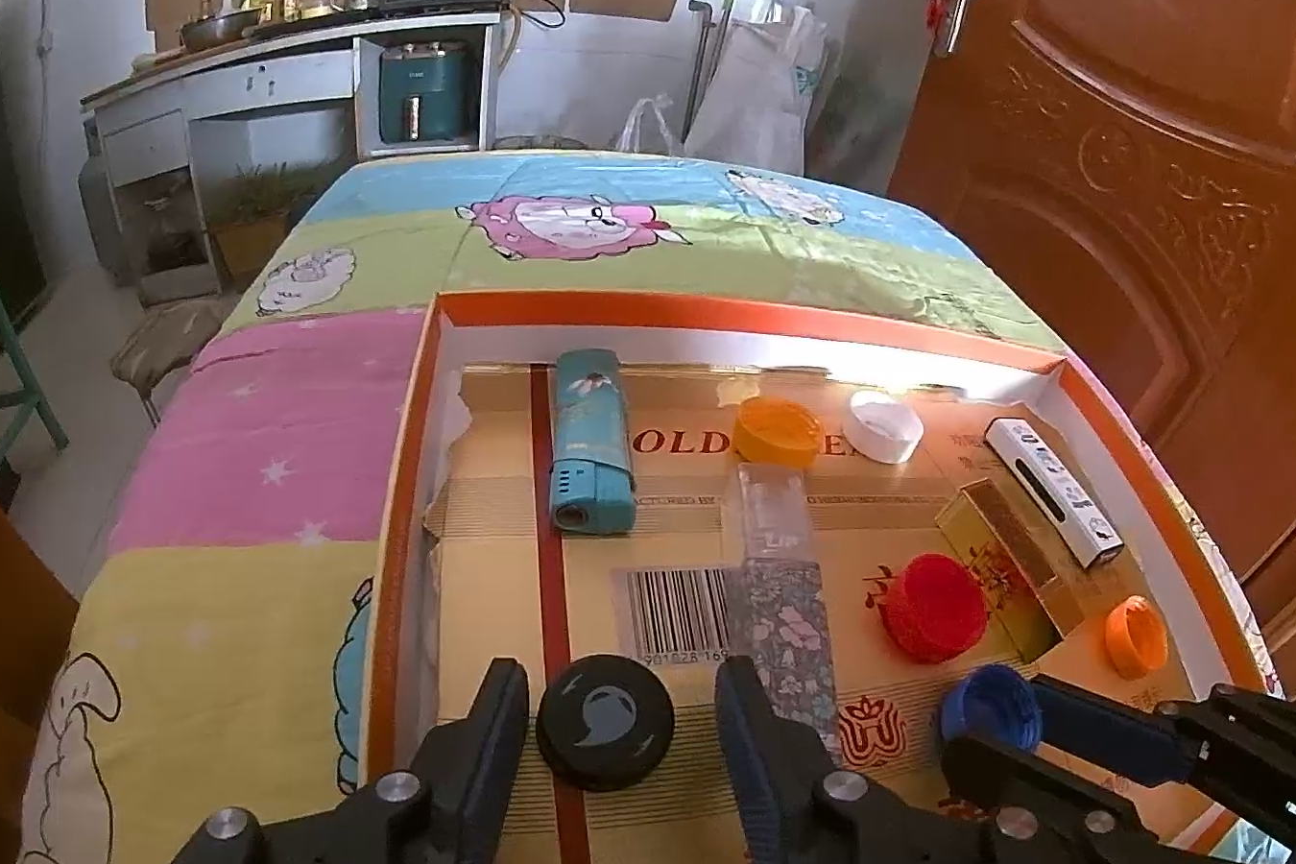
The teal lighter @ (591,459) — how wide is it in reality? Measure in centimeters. 2 cm
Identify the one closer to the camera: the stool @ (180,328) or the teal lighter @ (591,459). the teal lighter
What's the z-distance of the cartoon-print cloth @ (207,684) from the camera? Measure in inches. 5 in
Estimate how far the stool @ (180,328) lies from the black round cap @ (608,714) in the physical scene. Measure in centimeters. 115 cm
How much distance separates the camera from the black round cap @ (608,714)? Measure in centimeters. 12 cm
